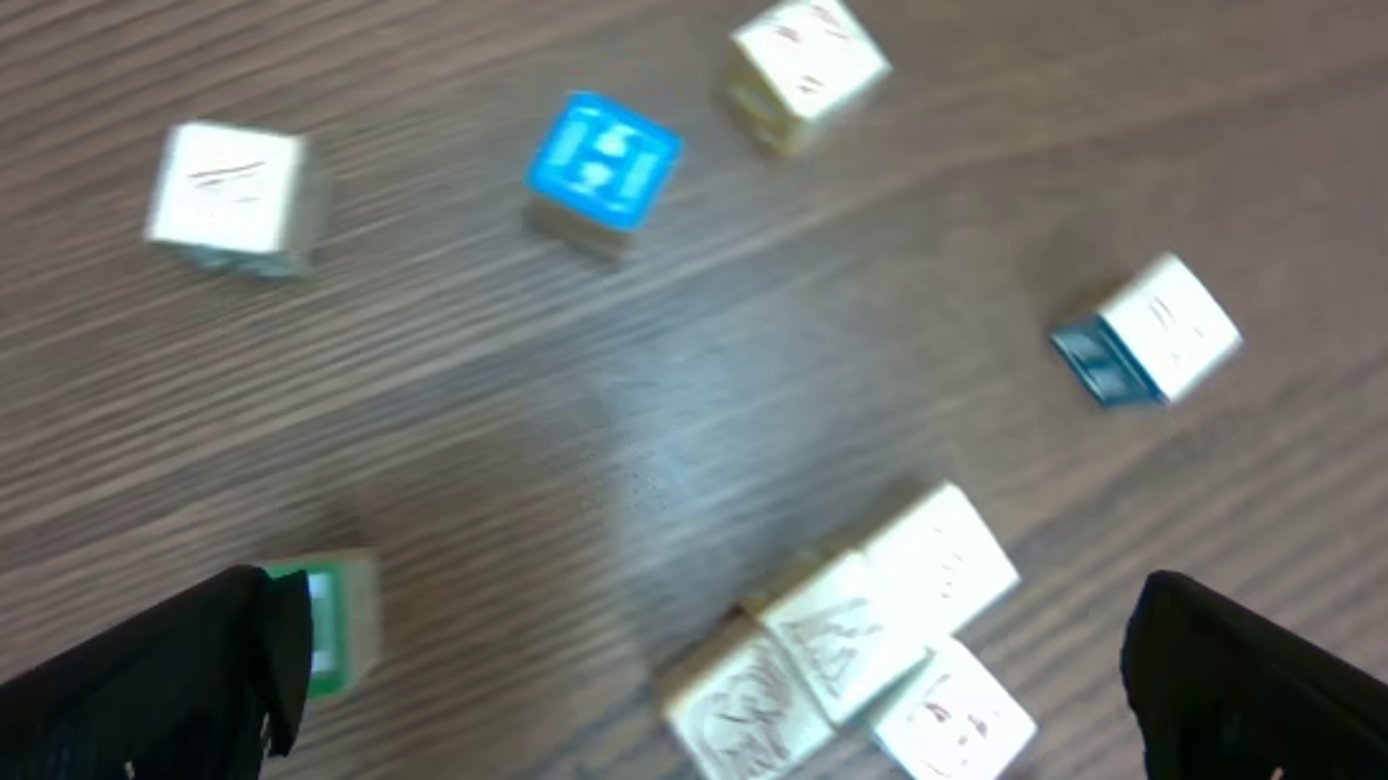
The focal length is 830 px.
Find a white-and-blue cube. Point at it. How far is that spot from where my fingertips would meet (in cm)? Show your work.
Where the fingertips would meet: pixel (679, 617), depth ~ 9.5 cm
White-and-blue cube: pixel (609, 155), depth ~ 21.0 cm
Ahead = object depth - fingertip depth = 21.0 - 9.5 = 11.5 cm
Right of the fingertips ~ -1.9 cm
Down from the fingertips ~ -7.7 cm
Straight-line distance = sqrt(ahead**2 + right**2 + down**2) = sqrt(11.5**2 + (-1.9)**2 + (-7.7)**2) = 14.0 cm
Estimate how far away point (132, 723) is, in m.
0.069
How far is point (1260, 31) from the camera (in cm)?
27.9
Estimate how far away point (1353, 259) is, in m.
0.267
